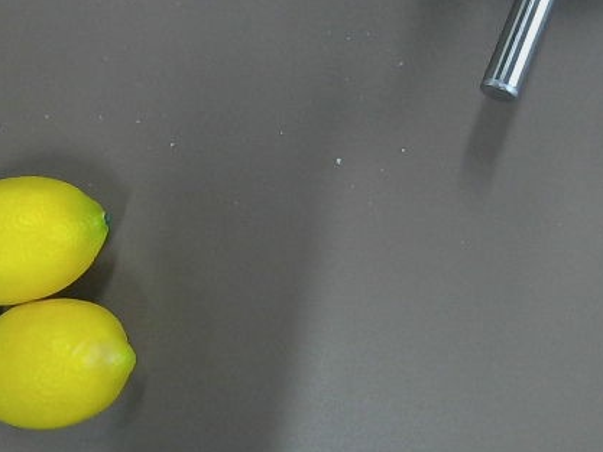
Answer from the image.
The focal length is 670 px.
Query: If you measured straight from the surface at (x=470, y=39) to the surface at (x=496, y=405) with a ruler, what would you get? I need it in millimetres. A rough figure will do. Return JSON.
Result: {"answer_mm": 203}
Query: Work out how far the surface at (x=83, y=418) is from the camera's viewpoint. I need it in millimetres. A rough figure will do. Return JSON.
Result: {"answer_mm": 356}
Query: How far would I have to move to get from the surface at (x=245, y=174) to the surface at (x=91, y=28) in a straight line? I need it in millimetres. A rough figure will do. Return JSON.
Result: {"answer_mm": 126}
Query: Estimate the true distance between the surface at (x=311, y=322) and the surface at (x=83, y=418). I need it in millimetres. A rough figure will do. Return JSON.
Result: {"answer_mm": 127}
